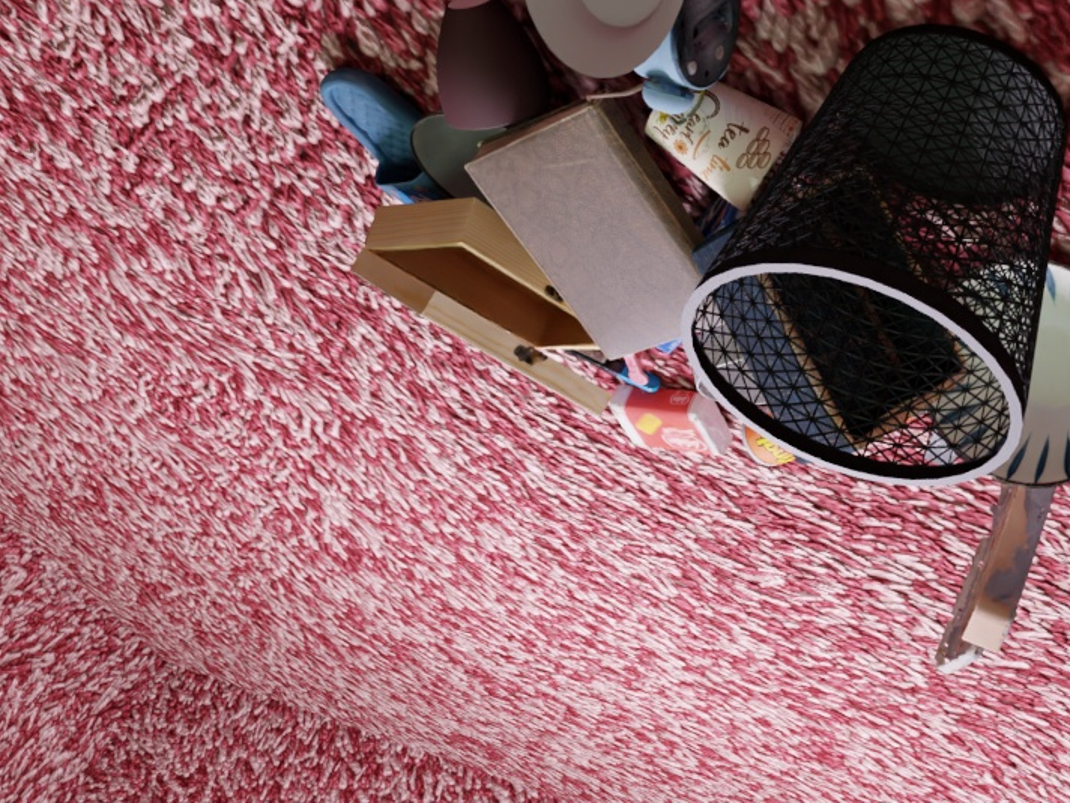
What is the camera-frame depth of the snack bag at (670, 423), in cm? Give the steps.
Edge pixels: (612, 414), (728, 424)
True size across the view ≈ 12.2 cm
Size in the image = sqrt((728 - 612)^2 + (424 - 414)^2) = 116 px
Focal length ≈ 1380 px
Depth = focal length * true size / size in the image = 1380 * 12.2 / 116 = 145.1 cm
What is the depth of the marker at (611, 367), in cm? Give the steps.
Edge pixels: (570, 349), (660, 389)
True size across the view ≈ 10.2 cm
Size in the image = sqrt((660 - 570)^2 + (389 - 349)^2) = 98 px
Depth = focal length * true size / size in the image = 1380 * 10.2 / 98 = 143.6 cm
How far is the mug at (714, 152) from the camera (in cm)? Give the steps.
Edge pixels: (652, 109), (760, 184)
True size across the view ≈ 10.1 cm
Size in the image = sqrt((760 - 652)^2 + (184 - 109)^2) = 131 px
Depth = focal length * true size / size in the image = 1380 * 10.1 / 131 = 106.4 cm
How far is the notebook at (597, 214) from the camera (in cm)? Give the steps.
Edge pixels: (533, 122), (677, 338)
True size across the view ≈ 20.3 cm
Size in the image = sqrt((677 - 533)^2 + (338 - 122)^2) = 260 px
Depth = focal length * true size / size in the image = 1380 * 20.3 / 260 = 107.7 cm
